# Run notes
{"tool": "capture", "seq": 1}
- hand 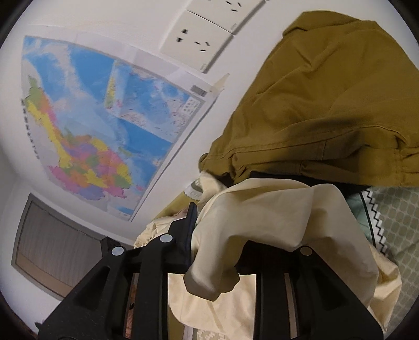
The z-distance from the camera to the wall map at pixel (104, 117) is 296 millimeters.
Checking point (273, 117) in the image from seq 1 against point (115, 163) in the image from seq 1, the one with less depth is point (273, 117) in the image from seq 1.
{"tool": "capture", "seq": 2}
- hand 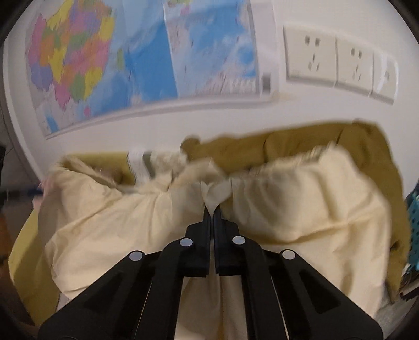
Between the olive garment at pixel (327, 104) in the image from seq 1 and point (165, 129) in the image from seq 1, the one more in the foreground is the olive garment at pixel (327, 104) in the image from seq 1.
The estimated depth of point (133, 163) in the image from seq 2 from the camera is 378 millimeters.
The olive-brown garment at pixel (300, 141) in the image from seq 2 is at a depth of 199 millimeters.
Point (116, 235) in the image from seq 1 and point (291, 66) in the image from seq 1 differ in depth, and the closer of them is point (291, 66) in the image from seq 1.
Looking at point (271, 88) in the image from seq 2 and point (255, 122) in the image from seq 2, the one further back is point (255, 122) in the image from seq 2.
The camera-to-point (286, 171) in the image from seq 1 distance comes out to 156 millimeters.
